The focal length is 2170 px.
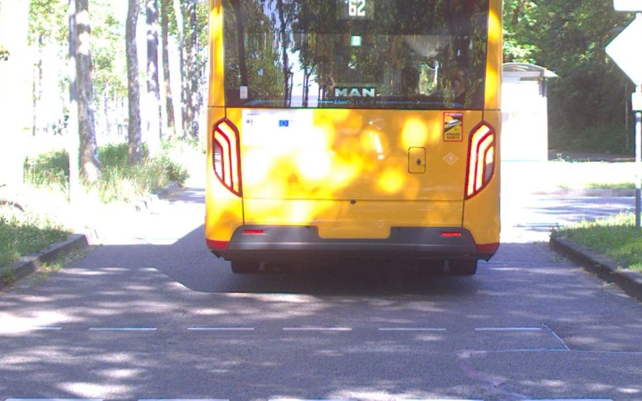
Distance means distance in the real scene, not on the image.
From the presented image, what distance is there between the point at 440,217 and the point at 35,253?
5.57 meters

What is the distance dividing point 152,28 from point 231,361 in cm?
3779

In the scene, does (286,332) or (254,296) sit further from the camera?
(254,296)

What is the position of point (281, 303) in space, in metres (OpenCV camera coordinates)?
(-0.33, 0.87, 18.35)

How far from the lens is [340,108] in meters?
17.8

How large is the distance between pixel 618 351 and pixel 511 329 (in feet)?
5.16

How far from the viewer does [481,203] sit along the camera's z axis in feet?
58.7

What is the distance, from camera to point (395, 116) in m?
17.8

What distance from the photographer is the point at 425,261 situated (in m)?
18.4

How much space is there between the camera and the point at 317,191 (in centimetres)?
1791

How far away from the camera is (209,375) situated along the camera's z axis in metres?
13.2

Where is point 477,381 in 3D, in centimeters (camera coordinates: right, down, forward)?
(93, 107, 1296)

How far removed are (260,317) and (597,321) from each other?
2.64 metres

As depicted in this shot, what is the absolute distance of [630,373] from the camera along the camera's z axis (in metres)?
13.2

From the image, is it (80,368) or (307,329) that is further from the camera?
(307,329)

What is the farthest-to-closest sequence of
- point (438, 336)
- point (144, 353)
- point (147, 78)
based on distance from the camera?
point (147, 78) → point (438, 336) → point (144, 353)

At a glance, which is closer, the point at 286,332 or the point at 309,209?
the point at 286,332

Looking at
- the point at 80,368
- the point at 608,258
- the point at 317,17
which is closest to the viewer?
the point at 80,368

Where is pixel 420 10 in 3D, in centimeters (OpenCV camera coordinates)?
(82, -156, 1783)

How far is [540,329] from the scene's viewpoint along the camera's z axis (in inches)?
639

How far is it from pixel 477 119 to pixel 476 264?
1.48 m

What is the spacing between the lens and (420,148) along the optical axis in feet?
58.6

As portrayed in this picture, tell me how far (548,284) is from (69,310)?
5081 millimetres
